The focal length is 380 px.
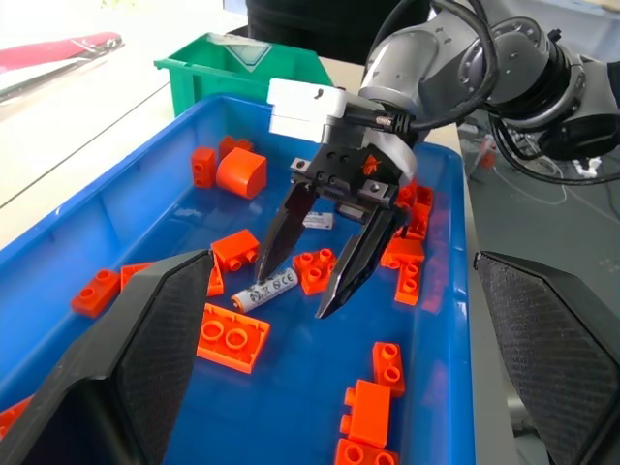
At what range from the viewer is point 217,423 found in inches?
7.45

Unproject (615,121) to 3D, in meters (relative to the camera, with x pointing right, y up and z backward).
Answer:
(0.226, 0.085, -0.277)

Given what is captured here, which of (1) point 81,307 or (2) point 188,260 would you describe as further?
(1) point 81,307

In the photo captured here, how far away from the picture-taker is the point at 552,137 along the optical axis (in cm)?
30.1

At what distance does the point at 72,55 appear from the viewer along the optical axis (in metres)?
0.494

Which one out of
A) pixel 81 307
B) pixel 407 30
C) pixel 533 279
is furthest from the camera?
pixel 407 30

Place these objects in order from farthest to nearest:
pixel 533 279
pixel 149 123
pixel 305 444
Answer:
1. pixel 149 123
2. pixel 305 444
3. pixel 533 279

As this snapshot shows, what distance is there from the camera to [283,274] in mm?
249

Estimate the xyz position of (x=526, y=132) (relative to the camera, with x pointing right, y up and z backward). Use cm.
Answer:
(17.9, 8.7, -31.1)

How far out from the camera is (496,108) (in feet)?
0.950

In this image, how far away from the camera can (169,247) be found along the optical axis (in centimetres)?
26.9

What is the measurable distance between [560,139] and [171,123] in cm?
30.2

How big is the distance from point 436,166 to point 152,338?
308mm

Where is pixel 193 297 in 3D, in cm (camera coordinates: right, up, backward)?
(-2.6, -1.4, -8.6)

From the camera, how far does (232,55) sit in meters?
0.435

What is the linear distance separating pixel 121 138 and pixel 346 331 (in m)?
0.297

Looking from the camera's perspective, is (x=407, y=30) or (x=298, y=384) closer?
(x=298, y=384)

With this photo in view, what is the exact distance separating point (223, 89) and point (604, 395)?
1.164ft

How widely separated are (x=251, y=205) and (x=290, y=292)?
0.094 m

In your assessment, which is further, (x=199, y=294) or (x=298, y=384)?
(x=298, y=384)

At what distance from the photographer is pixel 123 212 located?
0.247 metres

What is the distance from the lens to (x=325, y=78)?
0.439m
